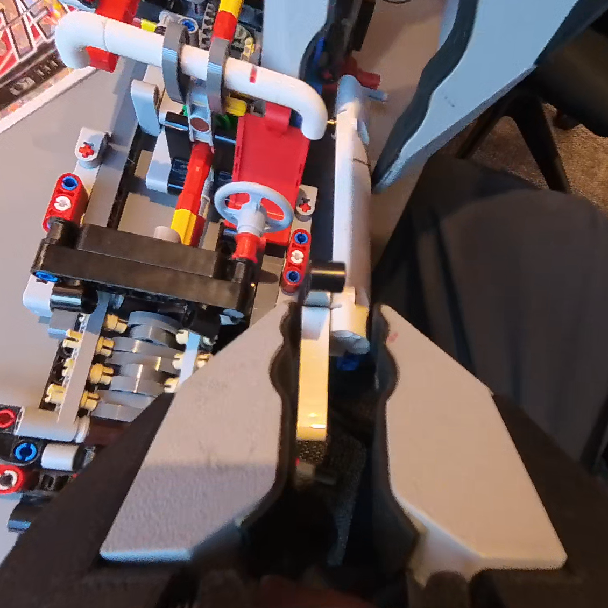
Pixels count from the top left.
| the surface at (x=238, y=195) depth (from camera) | 149 millimeters |
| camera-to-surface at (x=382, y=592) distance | 146 millimeters |
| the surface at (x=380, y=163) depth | 167 millimeters |
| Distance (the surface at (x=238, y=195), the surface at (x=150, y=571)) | 115 millimeters |
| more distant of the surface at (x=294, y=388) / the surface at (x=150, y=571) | the surface at (x=294, y=388) |
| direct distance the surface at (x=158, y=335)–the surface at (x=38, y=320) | 58 millimeters |
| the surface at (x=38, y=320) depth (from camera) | 162 millimeters |
